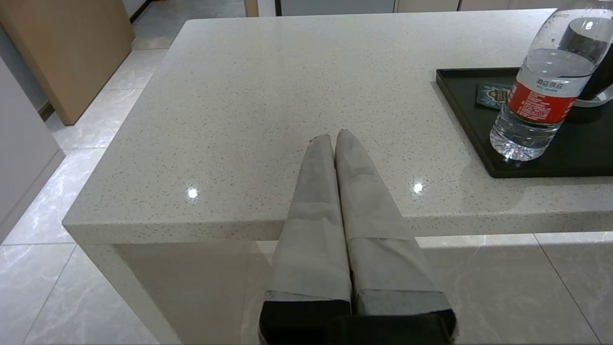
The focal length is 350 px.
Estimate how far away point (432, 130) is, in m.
0.49
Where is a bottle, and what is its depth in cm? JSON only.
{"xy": [571, 43], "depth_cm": 33.3}
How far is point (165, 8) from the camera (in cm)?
354.4
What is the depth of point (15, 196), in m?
1.48
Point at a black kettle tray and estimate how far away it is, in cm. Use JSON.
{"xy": [594, 148], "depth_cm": 44.6}
